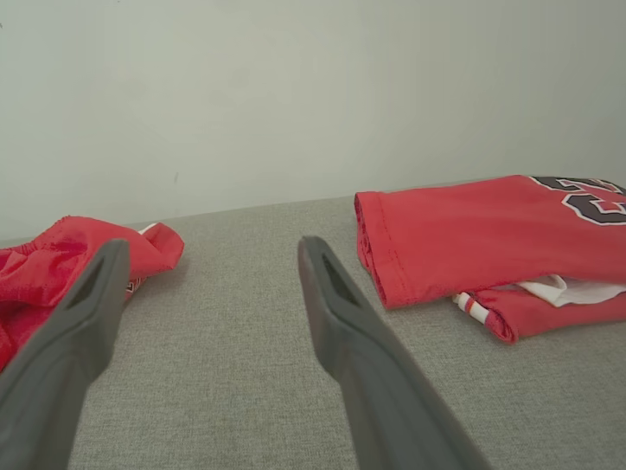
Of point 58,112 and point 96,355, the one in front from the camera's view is point 96,355.
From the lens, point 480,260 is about 300 millimeters away.
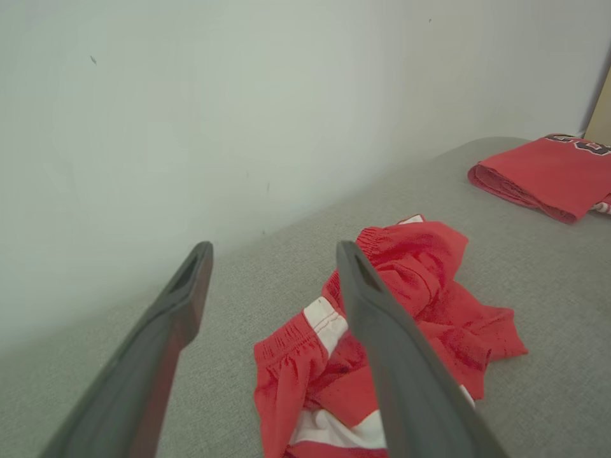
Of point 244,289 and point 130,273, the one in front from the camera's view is point 244,289.
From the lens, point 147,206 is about 459 millimeters away.
